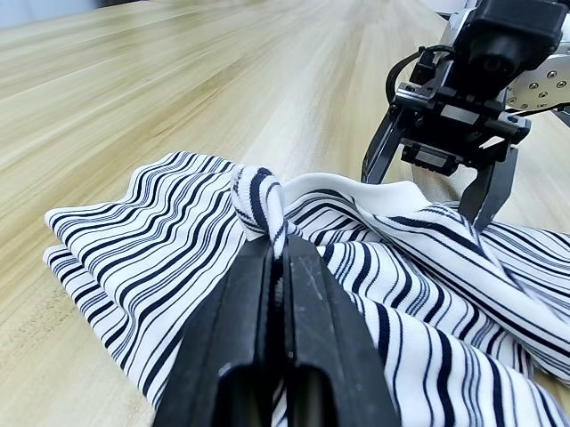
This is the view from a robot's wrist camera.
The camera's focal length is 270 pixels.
(1) Which of these two is further from the camera: the T-shirt at 258,191, the spot at 463,271?
Solution: the spot at 463,271
(2) I'd like the distance from the camera to the spot at 104,142.
Solution: roughly 10.7 inches
(3) How far away does the spot at 476,193 sit from the point where this was shot?
Solution: roughly 7.5 inches
